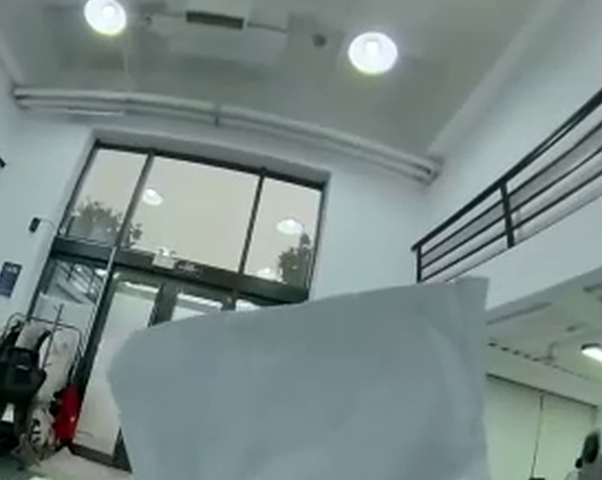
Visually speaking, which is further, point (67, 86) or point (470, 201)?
point (67, 86)

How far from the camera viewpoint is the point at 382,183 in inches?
200.19

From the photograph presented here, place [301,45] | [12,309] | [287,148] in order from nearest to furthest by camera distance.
[12,309] → [301,45] → [287,148]

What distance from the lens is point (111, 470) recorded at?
101.12 inches

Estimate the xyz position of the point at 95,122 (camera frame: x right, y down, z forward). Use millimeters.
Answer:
(-2837, -1918, 4361)

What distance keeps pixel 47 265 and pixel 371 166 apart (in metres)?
4.737

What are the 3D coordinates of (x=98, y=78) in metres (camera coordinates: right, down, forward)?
(-2.874, -2.710, 4.516)

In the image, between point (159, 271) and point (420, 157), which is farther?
point (420, 157)

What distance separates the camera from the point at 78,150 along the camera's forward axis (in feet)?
13.361

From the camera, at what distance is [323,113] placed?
4877 mm

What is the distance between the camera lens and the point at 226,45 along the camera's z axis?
392.8 cm

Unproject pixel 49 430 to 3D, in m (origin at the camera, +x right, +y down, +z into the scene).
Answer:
(-2.466, 1.857, 2.308)

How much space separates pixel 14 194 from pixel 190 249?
8.525 feet

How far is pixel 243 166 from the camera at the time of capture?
16.207 ft

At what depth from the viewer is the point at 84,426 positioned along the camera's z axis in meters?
2.793

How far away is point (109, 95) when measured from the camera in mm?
4044

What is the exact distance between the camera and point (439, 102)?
4.669m

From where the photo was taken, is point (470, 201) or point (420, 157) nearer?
point (470, 201)

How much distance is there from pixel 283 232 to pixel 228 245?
2.562 ft

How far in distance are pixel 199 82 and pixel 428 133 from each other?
322.6 cm

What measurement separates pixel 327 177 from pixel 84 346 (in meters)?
3.983

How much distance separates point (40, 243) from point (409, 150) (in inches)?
199.78

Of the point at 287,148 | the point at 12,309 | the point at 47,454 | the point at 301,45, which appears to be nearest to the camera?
the point at 47,454
